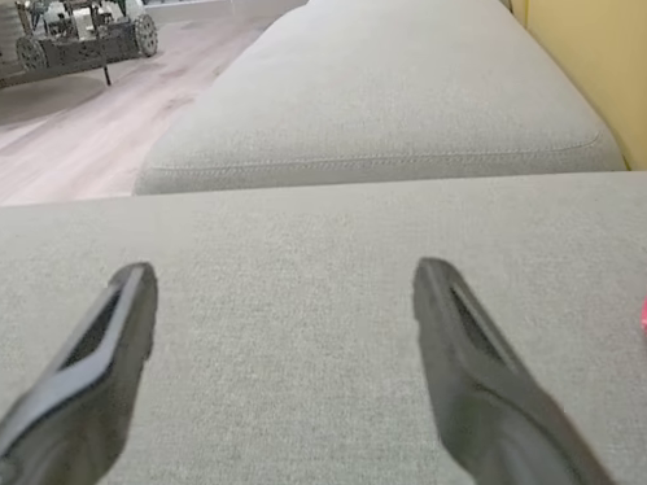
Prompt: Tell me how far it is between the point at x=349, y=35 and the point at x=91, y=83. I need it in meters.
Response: ~1.885 meters.

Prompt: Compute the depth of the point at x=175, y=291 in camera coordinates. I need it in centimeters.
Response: ~39.5 centimeters.

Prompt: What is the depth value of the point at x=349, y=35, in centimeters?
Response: ~112.7 centimeters.

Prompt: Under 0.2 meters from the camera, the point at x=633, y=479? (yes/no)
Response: No.

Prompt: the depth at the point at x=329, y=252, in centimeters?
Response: ~42.1 centimeters.

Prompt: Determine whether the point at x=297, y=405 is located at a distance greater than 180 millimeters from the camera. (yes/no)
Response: Yes.

